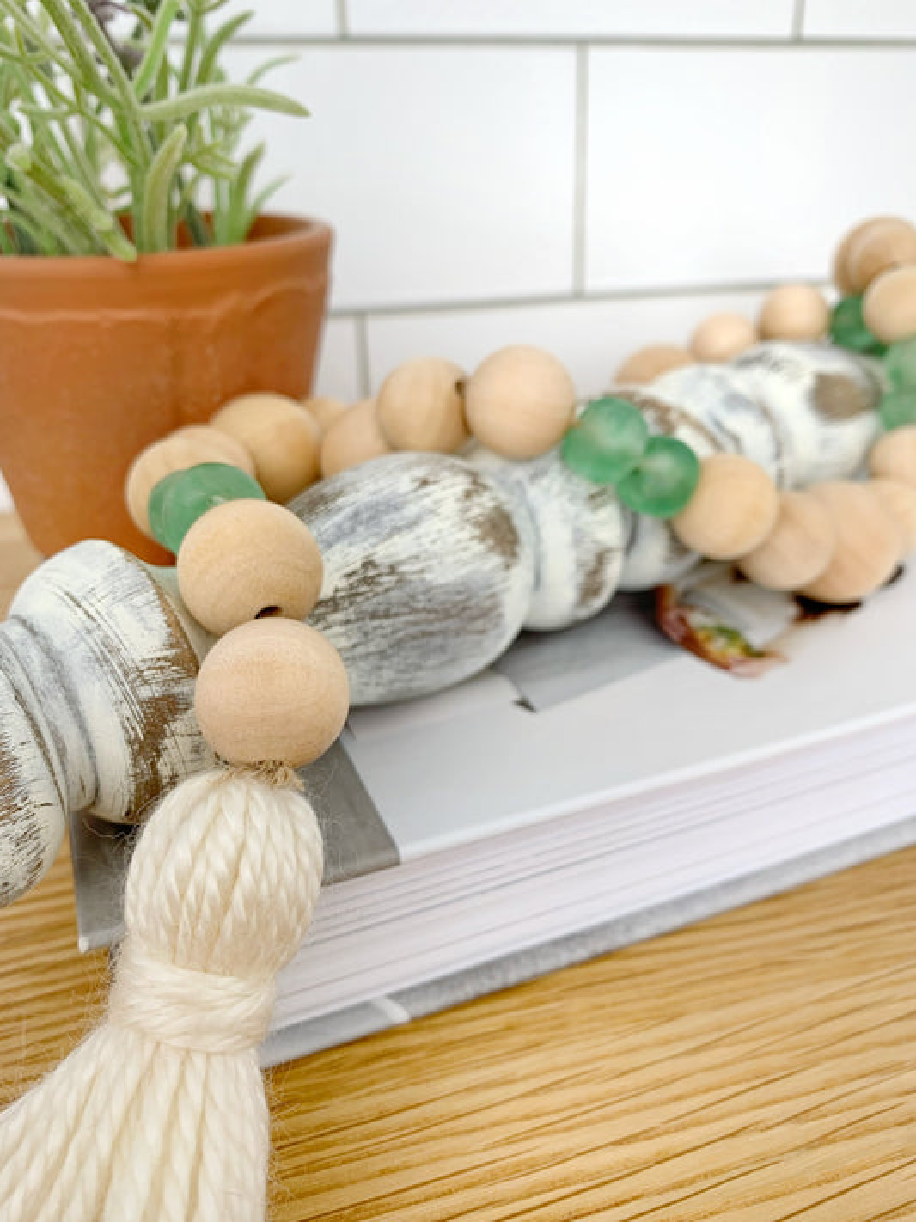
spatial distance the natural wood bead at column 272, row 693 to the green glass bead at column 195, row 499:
4.6 cm.
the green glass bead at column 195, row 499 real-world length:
1.6 cm.
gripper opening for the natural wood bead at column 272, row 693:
1.9 cm.
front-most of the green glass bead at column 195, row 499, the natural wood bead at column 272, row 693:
The natural wood bead.
